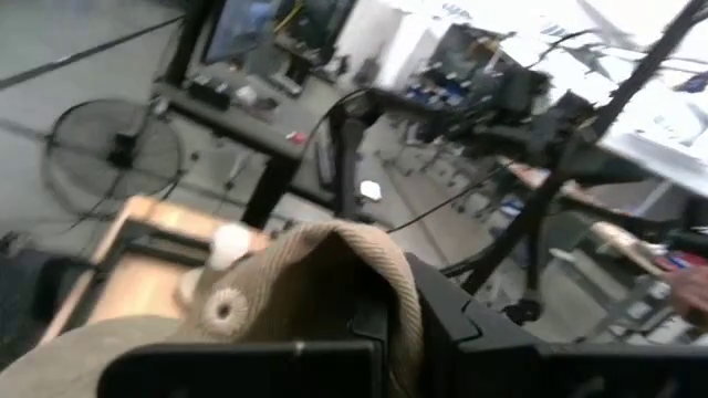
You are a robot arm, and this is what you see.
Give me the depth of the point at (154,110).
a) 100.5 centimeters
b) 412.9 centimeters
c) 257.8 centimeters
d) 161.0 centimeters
a
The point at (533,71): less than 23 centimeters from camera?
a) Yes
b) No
b
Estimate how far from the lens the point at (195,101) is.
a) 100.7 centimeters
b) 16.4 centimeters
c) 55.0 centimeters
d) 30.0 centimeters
a
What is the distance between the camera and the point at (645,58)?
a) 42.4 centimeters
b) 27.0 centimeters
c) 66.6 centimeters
c
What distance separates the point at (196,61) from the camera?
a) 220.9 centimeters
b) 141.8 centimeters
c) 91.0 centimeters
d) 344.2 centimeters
c
